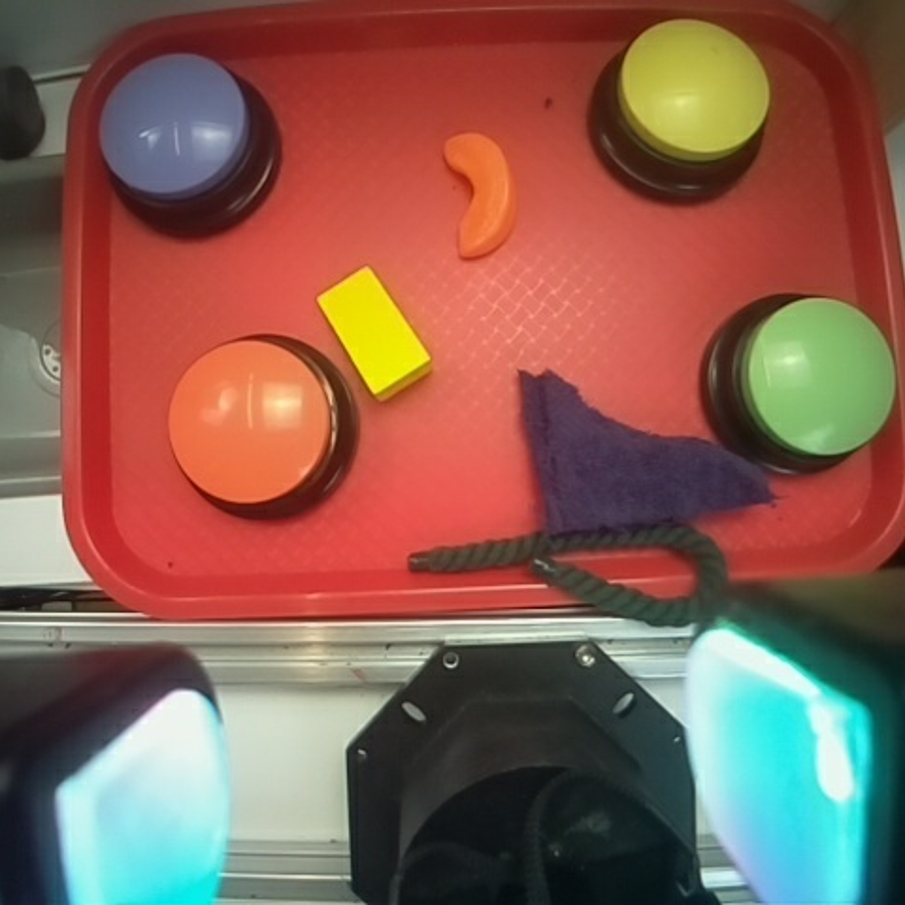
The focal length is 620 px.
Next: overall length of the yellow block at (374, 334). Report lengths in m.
0.060 m.

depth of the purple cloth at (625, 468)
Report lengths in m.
0.291 m.

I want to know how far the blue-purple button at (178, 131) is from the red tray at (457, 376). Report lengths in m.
0.176 m.

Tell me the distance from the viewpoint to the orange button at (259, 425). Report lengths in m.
0.282 m.

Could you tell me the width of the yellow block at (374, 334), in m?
0.032 m.

